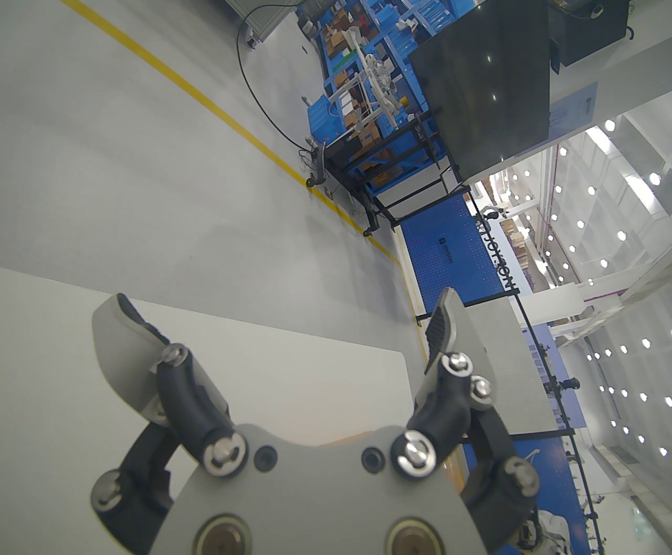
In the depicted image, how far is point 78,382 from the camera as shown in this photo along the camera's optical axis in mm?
206

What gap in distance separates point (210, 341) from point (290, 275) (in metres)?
1.189

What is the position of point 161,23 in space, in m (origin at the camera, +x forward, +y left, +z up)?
(1.295, 0.913, 1.482)

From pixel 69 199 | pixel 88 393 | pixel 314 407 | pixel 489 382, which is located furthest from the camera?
pixel 69 199

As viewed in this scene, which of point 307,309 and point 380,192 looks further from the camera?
point 380,192

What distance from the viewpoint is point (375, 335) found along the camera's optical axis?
2.160 m

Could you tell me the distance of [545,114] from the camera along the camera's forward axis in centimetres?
188.3

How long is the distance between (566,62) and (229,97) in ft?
9.519

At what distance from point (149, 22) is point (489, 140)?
101.50 inches

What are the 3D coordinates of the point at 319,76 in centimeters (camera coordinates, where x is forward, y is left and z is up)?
(379.0, 2.6, 319.7)

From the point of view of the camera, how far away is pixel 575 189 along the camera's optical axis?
3.975 meters

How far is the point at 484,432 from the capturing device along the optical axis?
7.3cm

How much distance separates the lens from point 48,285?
207 mm

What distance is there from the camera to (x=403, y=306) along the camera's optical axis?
9.890ft

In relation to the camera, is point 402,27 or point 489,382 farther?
point 402,27

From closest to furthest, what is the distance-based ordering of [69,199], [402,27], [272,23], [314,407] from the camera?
[314,407] → [69,199] → [272,23] → [402,27]

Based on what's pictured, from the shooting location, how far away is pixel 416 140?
222.5cm

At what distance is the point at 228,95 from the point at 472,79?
66.02 inches

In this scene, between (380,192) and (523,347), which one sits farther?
(380,192)

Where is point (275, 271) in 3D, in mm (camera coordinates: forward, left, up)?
(1423, 259, 56)

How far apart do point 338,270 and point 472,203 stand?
7.758 ft

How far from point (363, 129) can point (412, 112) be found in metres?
0.839

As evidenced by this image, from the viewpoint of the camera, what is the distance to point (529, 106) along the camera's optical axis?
5.971ft
